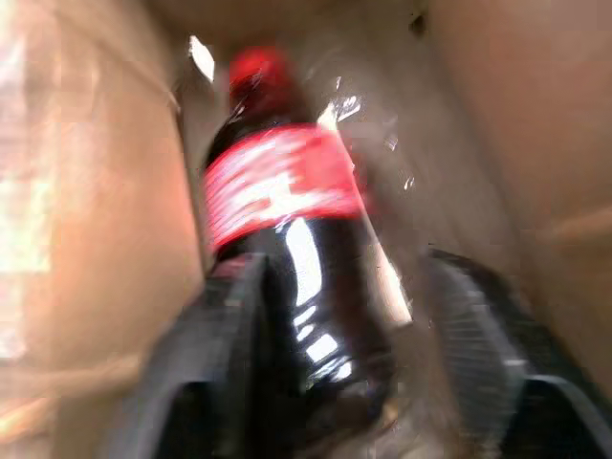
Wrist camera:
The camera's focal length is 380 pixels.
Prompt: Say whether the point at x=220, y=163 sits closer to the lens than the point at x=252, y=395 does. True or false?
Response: false

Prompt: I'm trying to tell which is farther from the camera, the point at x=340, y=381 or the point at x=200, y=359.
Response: The point at x=340, y=381 is more distant.

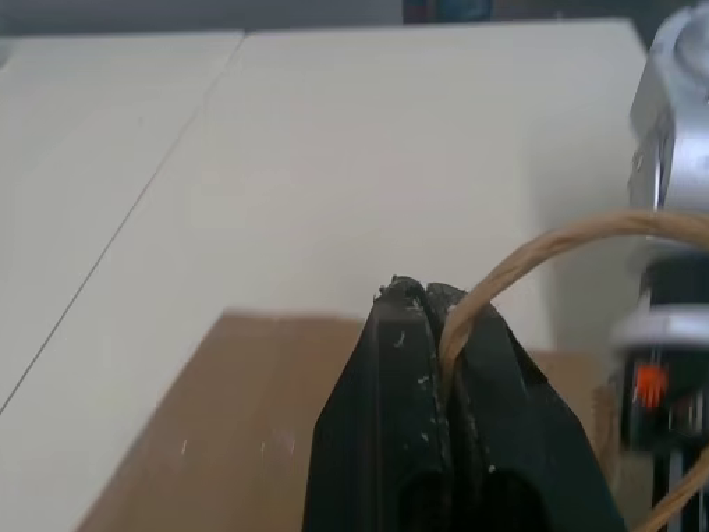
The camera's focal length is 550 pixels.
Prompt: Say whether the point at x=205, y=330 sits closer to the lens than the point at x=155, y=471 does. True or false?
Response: false

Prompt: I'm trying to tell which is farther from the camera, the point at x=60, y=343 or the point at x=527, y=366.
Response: The point at x=60, y=343 is more distant.

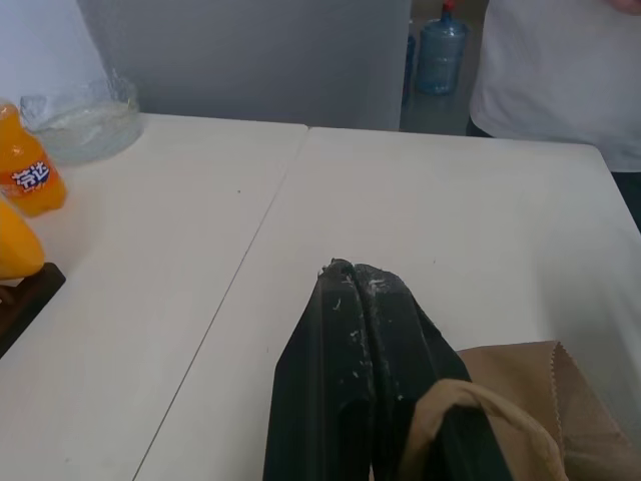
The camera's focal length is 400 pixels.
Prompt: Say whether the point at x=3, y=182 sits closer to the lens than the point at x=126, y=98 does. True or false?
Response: true

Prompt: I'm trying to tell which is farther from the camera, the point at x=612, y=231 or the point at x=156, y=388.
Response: The point at x=612, y=231 is more distant.

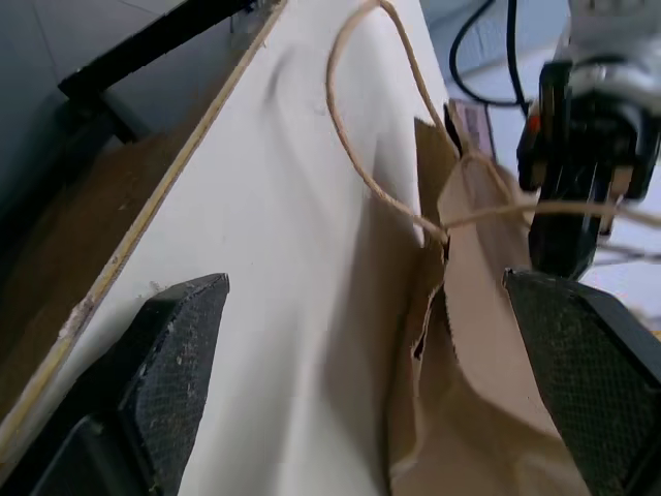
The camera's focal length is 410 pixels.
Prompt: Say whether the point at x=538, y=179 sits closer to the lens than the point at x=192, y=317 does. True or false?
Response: false

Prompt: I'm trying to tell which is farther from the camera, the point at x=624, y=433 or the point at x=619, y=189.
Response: The point at x=619, y=189 is more distant.

